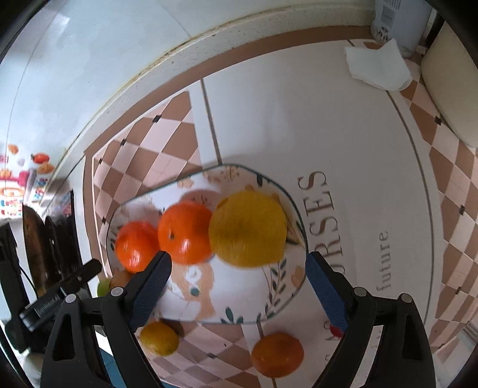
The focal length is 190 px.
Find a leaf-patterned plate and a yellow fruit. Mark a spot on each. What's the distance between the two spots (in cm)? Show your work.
Leaf-patterned plate: at (209, 291), depth: about 18.9 cm
Yellow fruit: at (248, 225), depth: about 12.0 cm
Offset in the image plane: about 9.3 cm
Depth offset = 18.9 - 12.0 = 6.9 cm
Distance = sqrt(offset in the image plane^2 + depth offset^2) = sqrt(9.3^2 + 6.9^2) = 11.6 cm
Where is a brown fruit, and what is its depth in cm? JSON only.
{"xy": [277, 355], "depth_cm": 12.7}
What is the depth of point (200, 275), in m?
0.194
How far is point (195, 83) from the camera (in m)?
0.216
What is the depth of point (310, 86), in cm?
16.7
